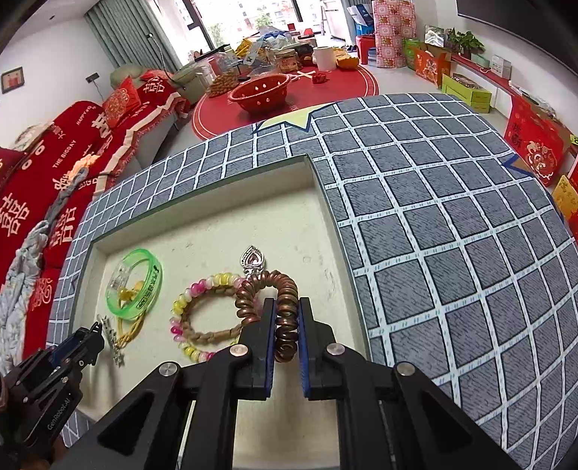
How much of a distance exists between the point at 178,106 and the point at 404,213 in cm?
223.4

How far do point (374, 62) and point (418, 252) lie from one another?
2.57 meters

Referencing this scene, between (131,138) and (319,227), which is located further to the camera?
(131,138)

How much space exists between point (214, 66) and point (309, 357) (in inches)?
51.63

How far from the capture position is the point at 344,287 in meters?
0.14

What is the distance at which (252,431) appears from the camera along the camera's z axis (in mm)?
105

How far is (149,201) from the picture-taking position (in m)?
0.28

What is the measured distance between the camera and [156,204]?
0.870 feet

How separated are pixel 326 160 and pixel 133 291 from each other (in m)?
0.23

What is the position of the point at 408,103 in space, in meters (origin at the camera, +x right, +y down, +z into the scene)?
(0.169, -0.188, 0.255)

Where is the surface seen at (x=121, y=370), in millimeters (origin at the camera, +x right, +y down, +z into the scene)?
(-157, 124, 144)

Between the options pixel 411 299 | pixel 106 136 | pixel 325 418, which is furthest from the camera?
pixel 106 136

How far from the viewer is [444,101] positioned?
244 millimetres

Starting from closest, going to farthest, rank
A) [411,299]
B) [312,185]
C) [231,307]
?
1. [411,299]
2. [231,307]
3. [312,185]

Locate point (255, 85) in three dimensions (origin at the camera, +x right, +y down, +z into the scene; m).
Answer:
(-0.103, -0.477, 0.618)

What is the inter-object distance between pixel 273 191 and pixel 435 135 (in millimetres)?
199

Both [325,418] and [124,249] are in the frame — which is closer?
[325,418]

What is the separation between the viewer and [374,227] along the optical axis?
0.17 meters

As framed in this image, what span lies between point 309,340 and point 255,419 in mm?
83

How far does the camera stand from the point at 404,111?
245mm

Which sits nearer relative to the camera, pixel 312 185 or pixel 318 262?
pixel 318 262

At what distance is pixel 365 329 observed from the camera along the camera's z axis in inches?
3.87

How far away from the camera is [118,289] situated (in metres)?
0.19
